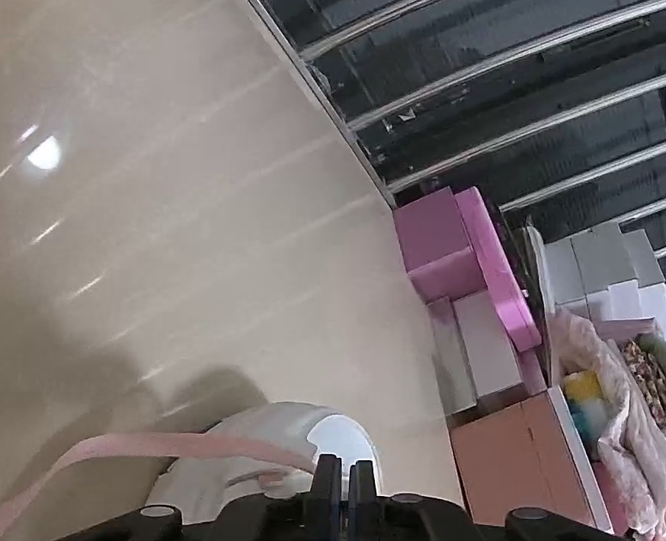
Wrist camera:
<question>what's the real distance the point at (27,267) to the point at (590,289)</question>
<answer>31.6 inches</answer>
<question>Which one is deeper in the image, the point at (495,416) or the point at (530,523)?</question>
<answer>the point at (495,416)</answer>
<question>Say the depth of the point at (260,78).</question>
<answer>21.5 inches</answer>
